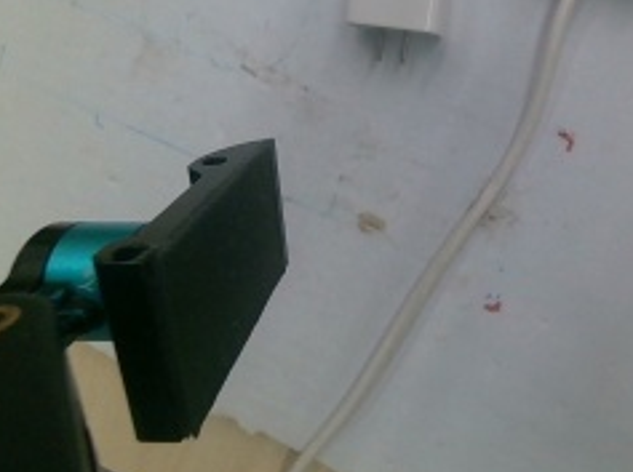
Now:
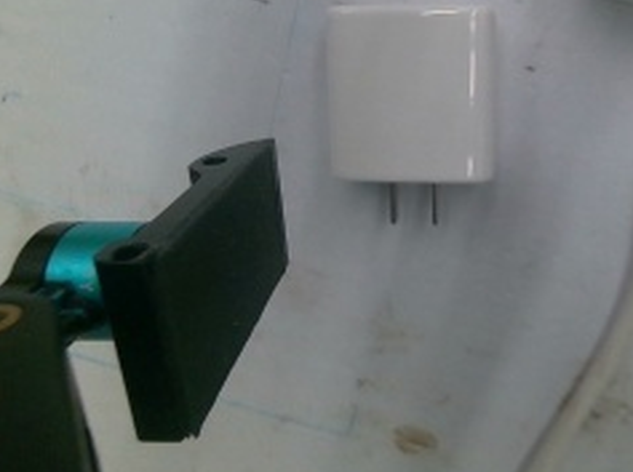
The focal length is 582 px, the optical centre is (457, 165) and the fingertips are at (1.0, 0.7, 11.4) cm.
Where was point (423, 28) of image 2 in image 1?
out of view
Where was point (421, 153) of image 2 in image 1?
[400, 11]
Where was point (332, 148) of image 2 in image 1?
[348, 4]
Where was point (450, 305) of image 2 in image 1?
[406, 128]
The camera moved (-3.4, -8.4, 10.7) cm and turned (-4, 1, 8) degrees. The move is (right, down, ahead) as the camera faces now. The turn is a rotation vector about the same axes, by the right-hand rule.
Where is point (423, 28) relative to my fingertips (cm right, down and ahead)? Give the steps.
In image 1: out of view, so can't triangulate
Estimated depth ≈ 15.8 cm
Right of the camera = (x - centre x) · depth / focal length = (423 - 457) · 15.8 / 582 = -0.9 cm
Down from the camera = (y - centre y) · depth / focal length = (28 - 165) · 15.8 / 582 = -3.7 cm
Offset = (right, down, depth) - fingertips = (-0.9, -3.7, 15.8) - (1.0, 0.7, 11.4) = (-1.9, -4.4, 4.4) cm
Would the fingertips close on that exact spot? no
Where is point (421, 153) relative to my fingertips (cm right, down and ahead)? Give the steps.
In image 1: (400, 11)
Lens distortion: small
Corrected for the turn = (400, 11) rotated by (4, -1, -8) degrees = (364, -23)
Disparity in y = -23 - 153 = -176 px
Pixels from centre = -23 - 165 = -188 px
Depth = (focal length · move down - pixels from centre · move ahead) / disparity = (582 · (-8.4) - (-188) · 10.7) / (-176) = (-4888.8 - (-2011.6)) / (-176) = -2877.2 / (-176) = 16.3 cm
Right of the camera = (x - centre x) · depth / focal length = (421 - 457) · 16.3 / 582 = -1.0 cm
Down from the camera = (y - centre y) · depth / focal length = (153 - 165) · 16.3 / 582 = -0.3 cm
Offset = (right, down, depth) - fingertips = (-1.0, -0.3, 16.3) - (1.0, 0.7, 11.4) = (-2.0, -1.0, 4.9) cm
Would the fingertips close on that exact spot? no
